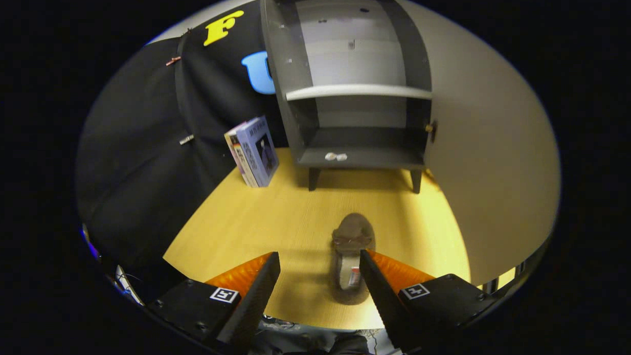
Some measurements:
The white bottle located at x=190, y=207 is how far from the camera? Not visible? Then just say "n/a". n/a
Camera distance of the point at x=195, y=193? 28.4in
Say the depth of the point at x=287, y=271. 12.6in
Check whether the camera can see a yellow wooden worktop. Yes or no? yes
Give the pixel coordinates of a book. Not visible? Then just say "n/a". x=254, y=150
